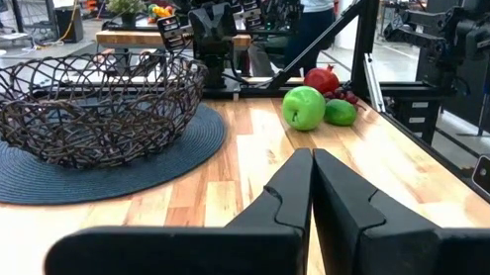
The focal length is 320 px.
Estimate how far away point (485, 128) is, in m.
2.624
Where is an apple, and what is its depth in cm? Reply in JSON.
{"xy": [303, 100], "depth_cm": 56.8}
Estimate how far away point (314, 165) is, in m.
0.090
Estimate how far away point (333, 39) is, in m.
0.751
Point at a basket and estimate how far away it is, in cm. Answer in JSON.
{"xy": [92, 111], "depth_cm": 37.2}
